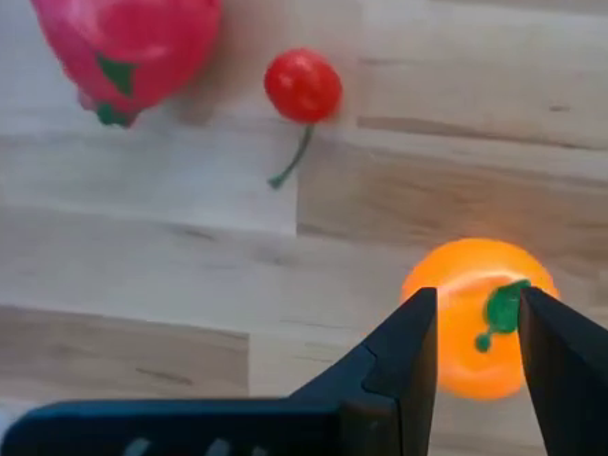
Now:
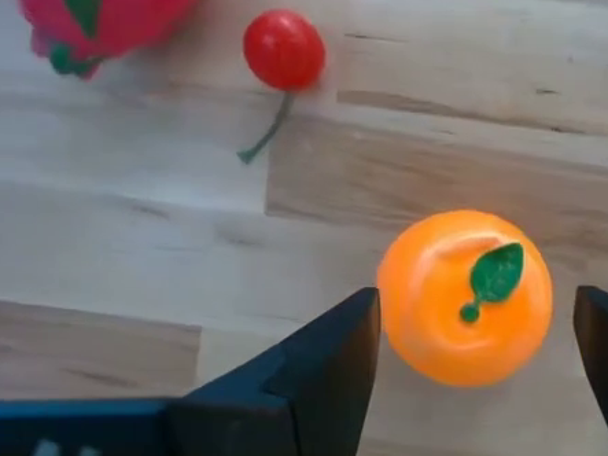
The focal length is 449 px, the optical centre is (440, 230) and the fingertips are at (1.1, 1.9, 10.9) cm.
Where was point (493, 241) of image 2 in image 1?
[502, 275]
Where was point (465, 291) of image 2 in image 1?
[479, 323]
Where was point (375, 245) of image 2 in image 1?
[400, 260]
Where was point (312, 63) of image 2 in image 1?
[329, 99]
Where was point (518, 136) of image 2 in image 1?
[531, 154]
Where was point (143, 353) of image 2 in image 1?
[201, 356]
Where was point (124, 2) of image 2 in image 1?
[153, 63]
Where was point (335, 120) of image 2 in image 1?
[355, 144]
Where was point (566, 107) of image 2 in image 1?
[579, 124]
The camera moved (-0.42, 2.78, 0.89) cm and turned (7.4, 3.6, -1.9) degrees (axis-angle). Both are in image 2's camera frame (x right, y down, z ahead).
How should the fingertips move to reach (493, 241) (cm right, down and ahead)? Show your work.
In image 1: (502, 275)
Lens distortion: small
With the camera's turn undone = (502, 275) rotated by (-7.4, -3.6, 1.9) degrees = (472, 336)
Disparity in y = 336 - 241 = 95 px
Pixels from centre = 336 - 230 = 106 px
Depth = (focal length * move down - pixels from centre * move ahead) / disparity = (449 * 2.78 - 106 * 0.89) / 95 = (1248.22 - 94.34) / 95 = 1153.88 / 95 = 12.1 cm
Right of the camera = (x - centre x) * depth / focal length = (493 - 440) * 12.1 / 449 = 1.4 cm
Down from the camera = (y - centre y) * depth / focal length = (241 - 230) * 12.1 / 449 = 0.3 cm
Offset = (right, down, depth) - fingertips = (1.4, 0.3, 12.1) - (1.1, 1.9, 10.9) = (0.3, -1.6, 1.2) cm
Would closing now pinch that exact spot? no
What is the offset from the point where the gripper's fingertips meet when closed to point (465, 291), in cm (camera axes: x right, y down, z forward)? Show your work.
In image 1: (479, 323)
Lens distortion: small
With the camera's turn undone = (479, 323) rotated by (-7.4, -3.6, 1.9) degrees = (447, 386)
Disparity in y = 386 - 291 = 95 px
Pixels from centre = 386 - 230 = 156 px
Depth = (focal length * move down - pixels from centre * move ahead) / disparity = (449 * 2.78 - 156 * 0.89) / 95 = (1248.22 - 138.84) / 95 = 1109.38 / 95 = 11.7 cm
Right of the camera = (x - centre x) * depth / focal length = (465 - 440) * 11.7 / 449 = 0.7 cm
Down from the camera = (y - centre y) * depth / focal length = (291 - 230) * 11.7 / 449 = 1.6 cm
Offset = (right, down, depth) - fingertips = (0.7, 1.6, 11.7) - (1.1, 1.9, 10.9) = (-0.4, -0.3, 0.8) cm
Would closing now pinch that exact spot? maybe
